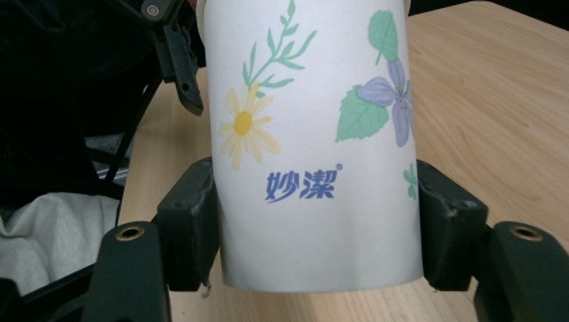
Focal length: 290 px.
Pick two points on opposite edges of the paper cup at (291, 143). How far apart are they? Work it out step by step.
Physical span ≈ 5.1 cm
Endpoints: (213, 149), (412, 136)
Apparent span = √((412 − 213)² + (149 − 136)²) = 199 px
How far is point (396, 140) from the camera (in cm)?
7.0
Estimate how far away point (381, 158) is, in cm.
6.8
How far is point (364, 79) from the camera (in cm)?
6.7
